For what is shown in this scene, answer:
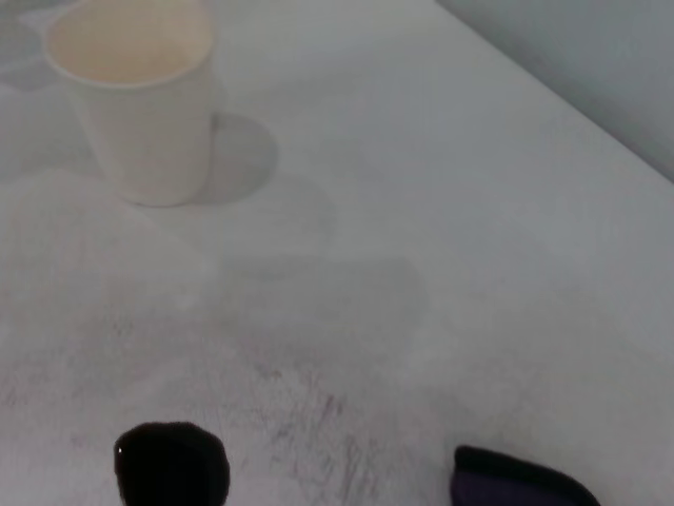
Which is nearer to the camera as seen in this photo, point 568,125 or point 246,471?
point 246,471

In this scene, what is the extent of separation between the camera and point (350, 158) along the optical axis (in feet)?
1.175

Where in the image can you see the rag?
[517, 485]

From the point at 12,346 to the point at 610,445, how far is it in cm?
25.0

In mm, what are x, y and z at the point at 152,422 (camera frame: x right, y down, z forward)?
(-75, 66, 251)

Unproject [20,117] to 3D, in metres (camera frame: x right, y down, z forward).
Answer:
(-0.177, -0.075, 0.352)

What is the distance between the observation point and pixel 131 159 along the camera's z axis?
291 mm

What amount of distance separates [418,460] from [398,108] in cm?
21.9

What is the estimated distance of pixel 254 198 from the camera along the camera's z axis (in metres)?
0.331

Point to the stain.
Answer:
(172,464)

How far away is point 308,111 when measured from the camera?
1.246 feet

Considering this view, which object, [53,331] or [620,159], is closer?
[53,331]

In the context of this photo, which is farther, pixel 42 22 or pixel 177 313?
pixel 42 22

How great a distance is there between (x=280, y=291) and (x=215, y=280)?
0.101 ft

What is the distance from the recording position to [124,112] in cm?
26.4

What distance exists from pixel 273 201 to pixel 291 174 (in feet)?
0.074

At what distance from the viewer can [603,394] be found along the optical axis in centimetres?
28.0

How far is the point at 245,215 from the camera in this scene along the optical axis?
32.4 centimetres

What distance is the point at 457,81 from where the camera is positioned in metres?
0.413
